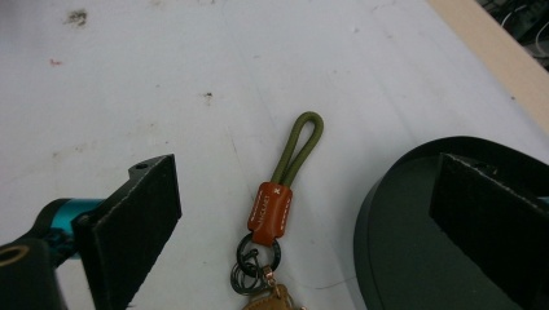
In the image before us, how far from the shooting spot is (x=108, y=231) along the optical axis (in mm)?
61

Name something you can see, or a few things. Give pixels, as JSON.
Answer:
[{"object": "olive cord keychain", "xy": [282, 187]}]

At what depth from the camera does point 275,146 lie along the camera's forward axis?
0.214 meters

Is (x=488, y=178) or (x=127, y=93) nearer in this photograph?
(x=488, y=178)

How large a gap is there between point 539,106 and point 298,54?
0.769 ft

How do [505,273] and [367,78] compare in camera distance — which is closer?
[505,273]

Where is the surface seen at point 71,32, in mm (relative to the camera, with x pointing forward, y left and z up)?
(255, 185, 111)

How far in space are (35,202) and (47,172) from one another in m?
0.022

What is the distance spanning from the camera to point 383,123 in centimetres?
22.7

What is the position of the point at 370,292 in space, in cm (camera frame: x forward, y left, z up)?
(15.9, -5.5, -7.9)

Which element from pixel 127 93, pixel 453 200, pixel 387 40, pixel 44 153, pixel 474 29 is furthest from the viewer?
pixel 474 29

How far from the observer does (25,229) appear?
0.588 feet

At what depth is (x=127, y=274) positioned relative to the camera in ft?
0.220

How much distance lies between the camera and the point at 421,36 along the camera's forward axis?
0.273 meters

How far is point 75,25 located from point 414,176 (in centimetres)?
32.3

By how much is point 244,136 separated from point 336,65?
4.30 inches

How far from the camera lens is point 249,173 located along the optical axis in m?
0.203

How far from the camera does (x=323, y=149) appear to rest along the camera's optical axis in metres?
0.215
